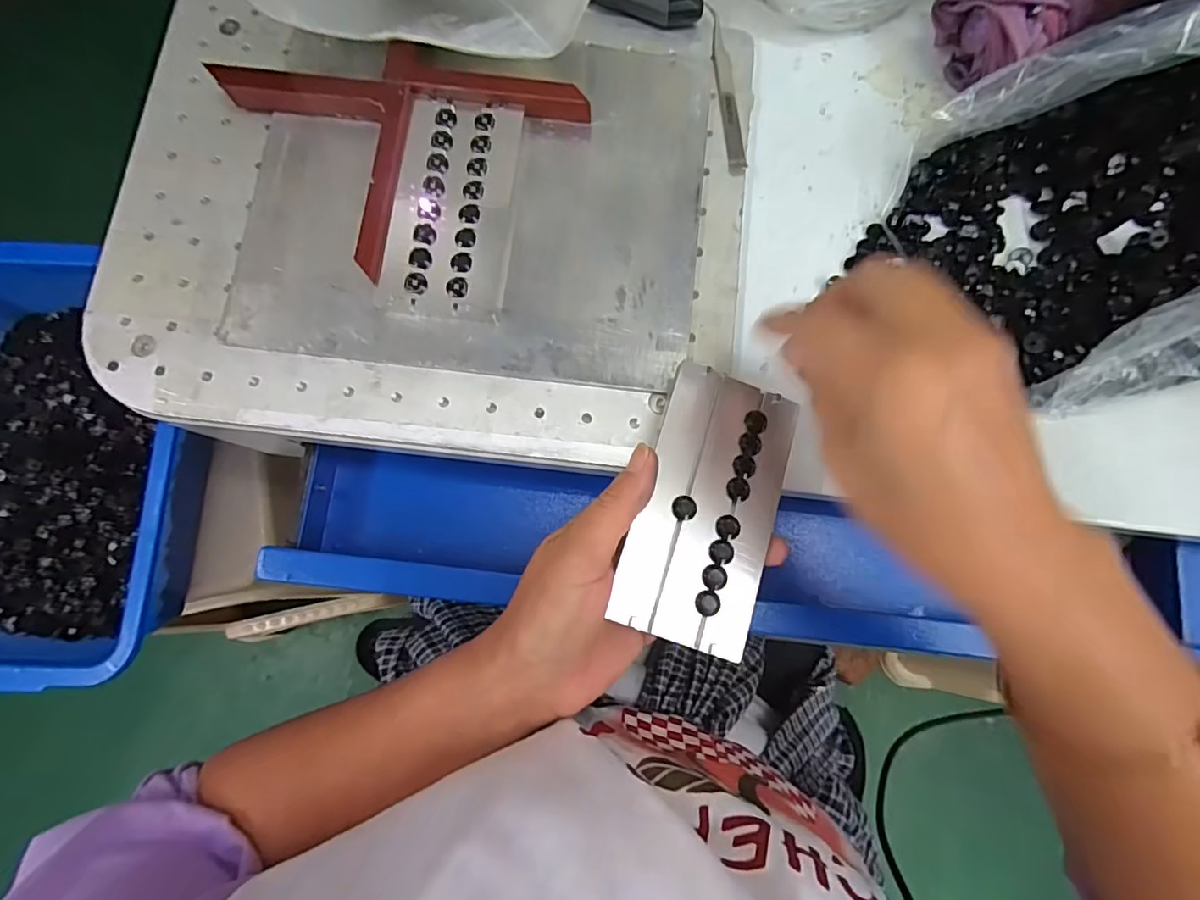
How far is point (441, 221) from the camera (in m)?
0.294
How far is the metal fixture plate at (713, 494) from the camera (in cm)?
24.9
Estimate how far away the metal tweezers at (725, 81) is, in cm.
32.6
